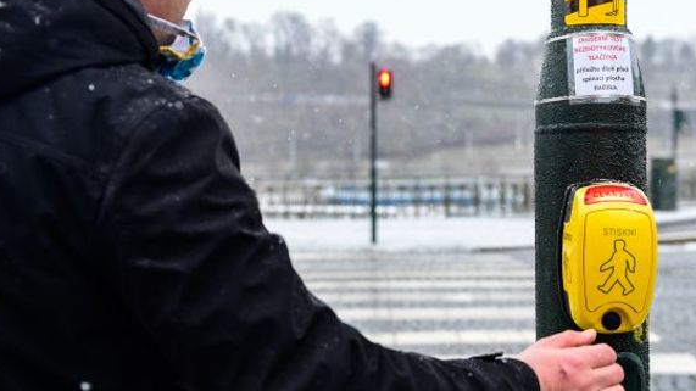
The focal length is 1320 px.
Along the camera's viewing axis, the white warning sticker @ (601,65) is 70.4 inches out.
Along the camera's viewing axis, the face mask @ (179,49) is 67.3 inches out.
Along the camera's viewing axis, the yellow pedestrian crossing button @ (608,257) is 67.5 inches out.
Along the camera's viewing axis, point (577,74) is 70.7 inches out.
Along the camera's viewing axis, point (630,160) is 69.9 inches out.
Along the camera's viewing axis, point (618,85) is 70.4 inches out.
